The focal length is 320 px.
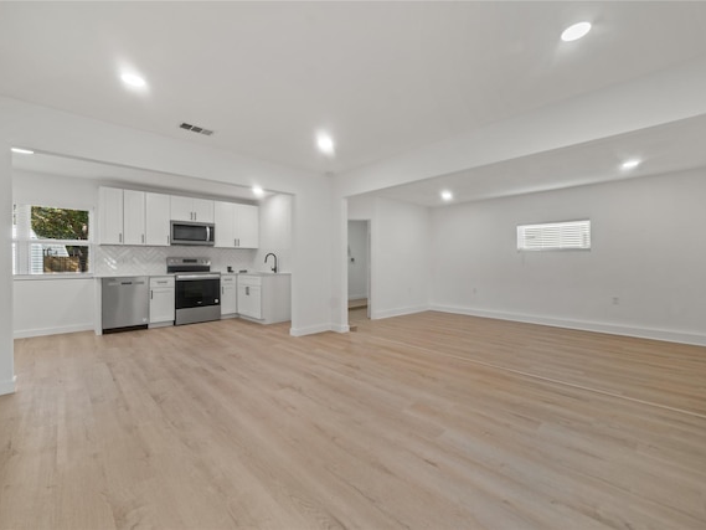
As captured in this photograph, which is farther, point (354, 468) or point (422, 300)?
point (422, 300)

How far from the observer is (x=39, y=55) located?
226cm

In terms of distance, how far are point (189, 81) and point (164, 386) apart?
269 cm

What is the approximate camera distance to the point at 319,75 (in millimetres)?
2517

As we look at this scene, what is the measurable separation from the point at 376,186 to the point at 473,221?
3.27m

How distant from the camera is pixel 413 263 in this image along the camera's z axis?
7462mm

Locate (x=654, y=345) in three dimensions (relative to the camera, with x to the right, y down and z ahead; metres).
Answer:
(4.14, 1.11, 4.40)

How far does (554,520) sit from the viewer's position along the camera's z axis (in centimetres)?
142

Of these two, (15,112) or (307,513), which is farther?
(15,112)

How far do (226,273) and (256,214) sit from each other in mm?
1488

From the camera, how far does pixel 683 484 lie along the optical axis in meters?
1.66

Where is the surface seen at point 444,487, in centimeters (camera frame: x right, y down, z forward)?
(47, 114, 164)

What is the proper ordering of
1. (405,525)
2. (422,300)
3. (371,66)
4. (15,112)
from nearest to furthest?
(405,525) < (371,66) < (15,112) < (422,300)

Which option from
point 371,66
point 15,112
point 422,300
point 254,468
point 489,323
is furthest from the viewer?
point 422,300

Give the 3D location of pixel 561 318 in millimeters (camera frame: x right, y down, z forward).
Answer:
(3729, 957, 5730)

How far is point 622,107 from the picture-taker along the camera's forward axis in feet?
8.64

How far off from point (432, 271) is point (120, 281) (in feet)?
20.8

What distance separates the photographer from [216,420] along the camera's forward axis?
7.68 feet

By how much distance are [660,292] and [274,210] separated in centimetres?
674

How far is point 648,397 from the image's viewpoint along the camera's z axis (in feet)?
8.93

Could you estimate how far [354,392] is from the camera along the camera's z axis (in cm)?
283

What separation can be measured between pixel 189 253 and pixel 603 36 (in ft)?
22.4

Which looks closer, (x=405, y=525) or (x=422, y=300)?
(x=405, y=525)
